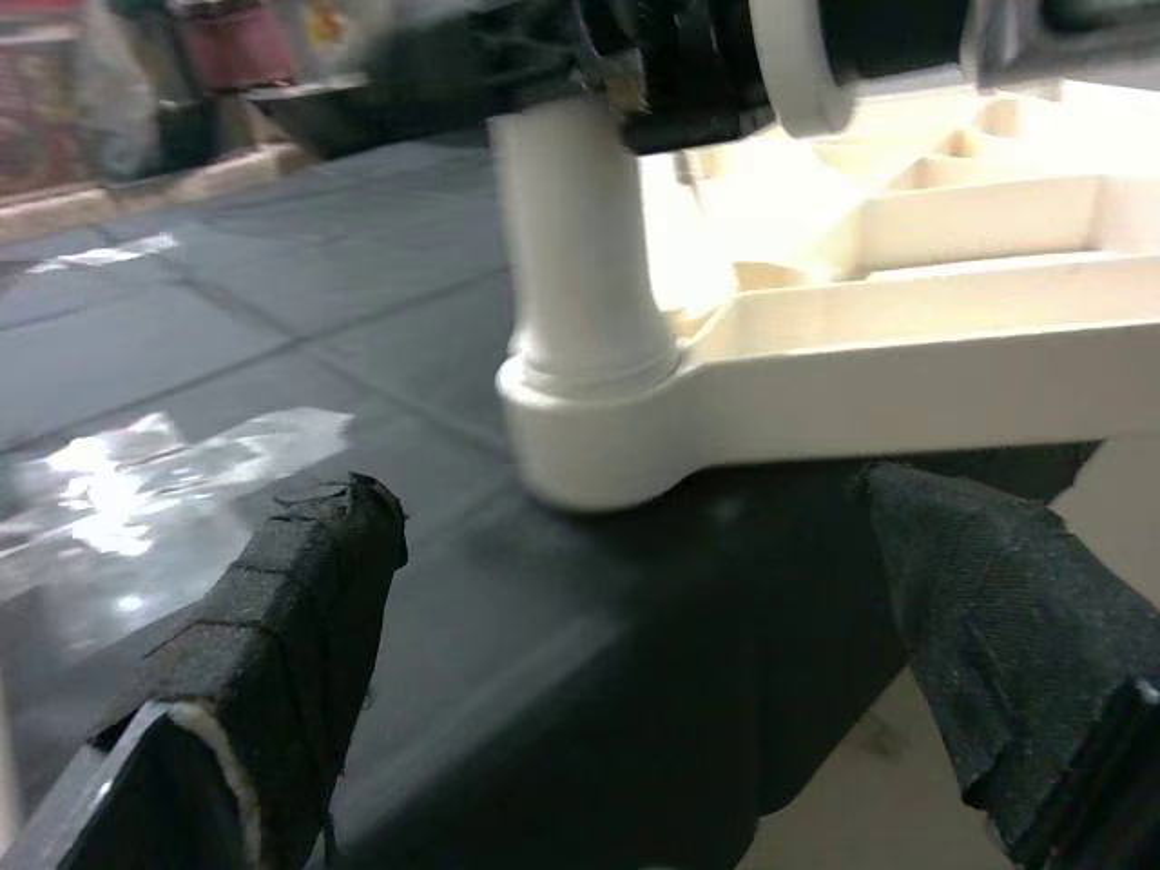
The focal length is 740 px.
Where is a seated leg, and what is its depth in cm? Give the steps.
Pixel: (582, 345)
Edge pixels: (511, 266), (644, 236)
Span in pixels = √((644 − 511)² + (266 − 236)²) = 136 px
Actual span ≈ 3.8 cm
Depth = focal length × actual span / span in pixels = 740 × 3.8 / 136 = 20.7 cm
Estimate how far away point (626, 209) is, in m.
0.195
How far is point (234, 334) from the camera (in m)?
0.410
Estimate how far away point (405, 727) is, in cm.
16.4
